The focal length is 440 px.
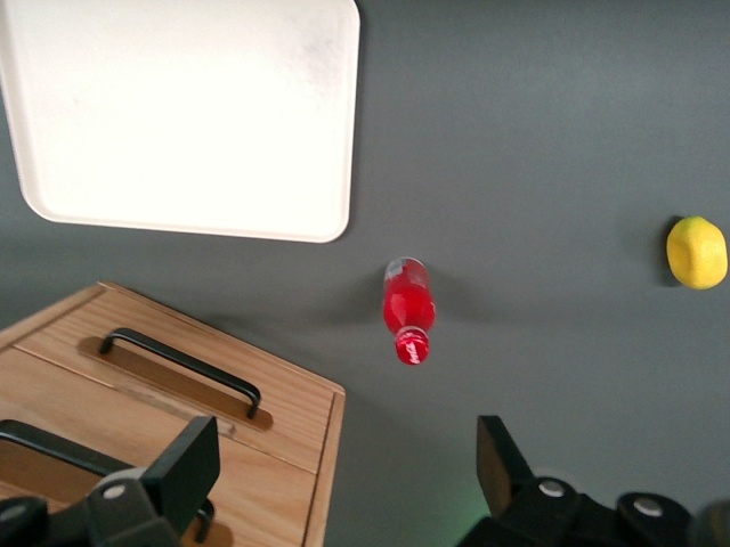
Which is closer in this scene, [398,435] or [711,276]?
[711,276]

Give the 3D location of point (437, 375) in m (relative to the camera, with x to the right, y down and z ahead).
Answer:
(0.088, 0.134, 0.580)

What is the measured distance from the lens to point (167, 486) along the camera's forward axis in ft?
0.352

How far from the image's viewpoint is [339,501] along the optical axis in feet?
2.143

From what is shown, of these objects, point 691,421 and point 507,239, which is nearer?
point 507,239

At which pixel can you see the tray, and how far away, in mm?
[183, 113], 479 mm

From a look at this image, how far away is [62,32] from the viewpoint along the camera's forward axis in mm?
455

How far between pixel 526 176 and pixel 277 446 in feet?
1.290

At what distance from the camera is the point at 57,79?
470 millimetres

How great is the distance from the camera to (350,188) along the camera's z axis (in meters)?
0.502

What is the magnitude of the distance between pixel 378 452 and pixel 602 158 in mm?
476

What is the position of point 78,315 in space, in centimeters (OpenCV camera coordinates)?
(-31.0, 4.4, 46.2)

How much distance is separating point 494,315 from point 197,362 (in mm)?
348

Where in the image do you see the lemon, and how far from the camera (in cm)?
(696, 251), 47.1 cm

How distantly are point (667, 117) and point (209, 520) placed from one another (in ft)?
1.924

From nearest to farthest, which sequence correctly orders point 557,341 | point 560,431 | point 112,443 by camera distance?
point 112,443
point 557,341
point 560,431

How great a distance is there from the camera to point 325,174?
0.497 meters

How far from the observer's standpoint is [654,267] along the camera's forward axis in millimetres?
525

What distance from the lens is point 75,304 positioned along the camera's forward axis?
0.474 m

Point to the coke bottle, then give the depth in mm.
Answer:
(408, 307), 411 mm
